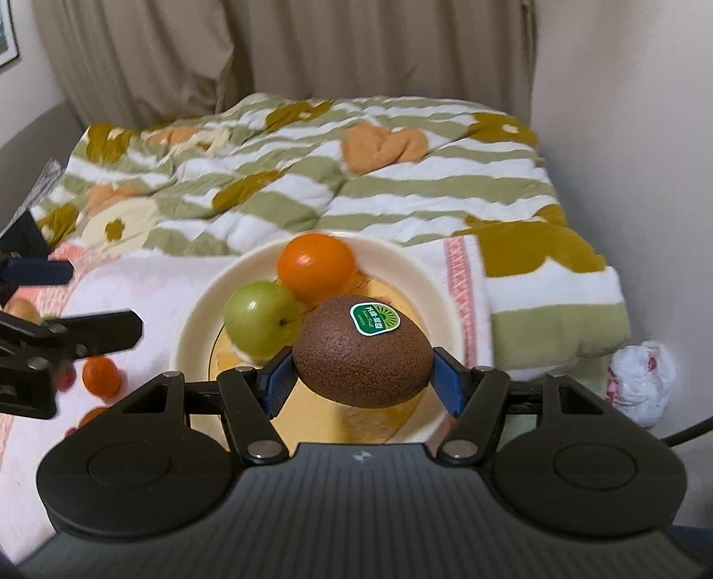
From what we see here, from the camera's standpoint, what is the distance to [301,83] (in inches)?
47.04

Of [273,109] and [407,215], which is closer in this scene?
[407,215]

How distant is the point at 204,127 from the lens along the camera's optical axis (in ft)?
3.286

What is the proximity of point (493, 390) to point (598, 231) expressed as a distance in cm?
81.6

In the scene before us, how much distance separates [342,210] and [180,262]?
1.253 feet

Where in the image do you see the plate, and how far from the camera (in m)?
(200,305), 0.238 m

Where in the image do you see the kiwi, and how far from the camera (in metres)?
(363, 352), 0.118 metres

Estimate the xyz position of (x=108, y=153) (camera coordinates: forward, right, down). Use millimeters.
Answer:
(855, -876, -421)

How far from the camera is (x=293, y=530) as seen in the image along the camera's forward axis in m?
0.037

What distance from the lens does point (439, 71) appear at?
3.603 feet

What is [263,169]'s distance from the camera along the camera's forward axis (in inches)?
31.48

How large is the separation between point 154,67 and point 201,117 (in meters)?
0.332

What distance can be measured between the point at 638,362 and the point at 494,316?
1.164 ft

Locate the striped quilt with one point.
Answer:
[401, 192]

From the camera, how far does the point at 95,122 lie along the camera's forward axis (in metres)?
1.161

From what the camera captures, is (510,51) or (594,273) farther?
(510,51)

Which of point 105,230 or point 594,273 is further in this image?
point 105,230

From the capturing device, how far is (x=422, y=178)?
70.3cm

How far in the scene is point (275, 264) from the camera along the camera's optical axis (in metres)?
0.274

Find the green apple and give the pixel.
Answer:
(261, 316)

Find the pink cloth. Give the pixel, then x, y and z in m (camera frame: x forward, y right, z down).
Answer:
(147, 285), at (0.305, -0.229, 0.012)

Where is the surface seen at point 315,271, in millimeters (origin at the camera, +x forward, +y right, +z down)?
(232, -32, -2)
